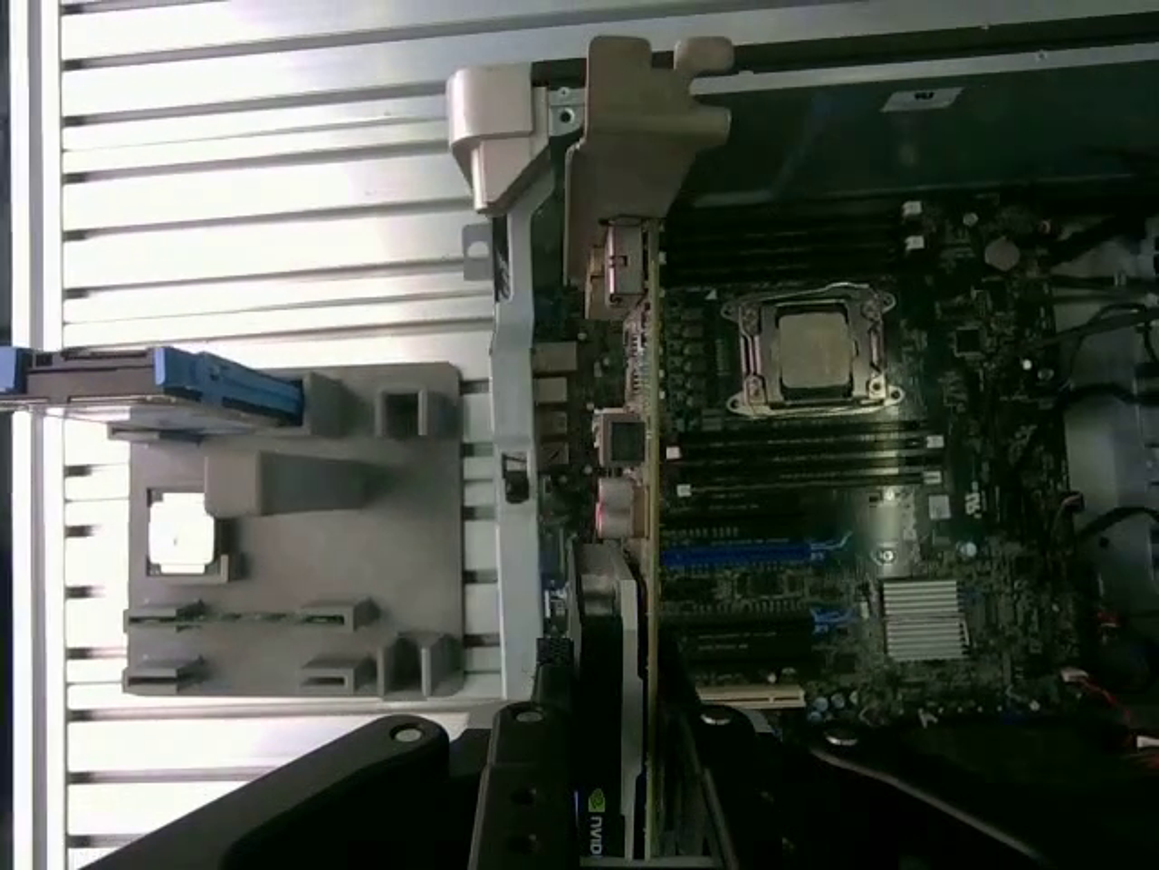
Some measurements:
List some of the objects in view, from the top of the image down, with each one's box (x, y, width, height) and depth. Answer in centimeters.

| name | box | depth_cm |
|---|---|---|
| computer motherboard | [532, 196, 547, 529] | 41.8 |
| silver heatsink | [882, 580, 85, 83] | 40.5 |

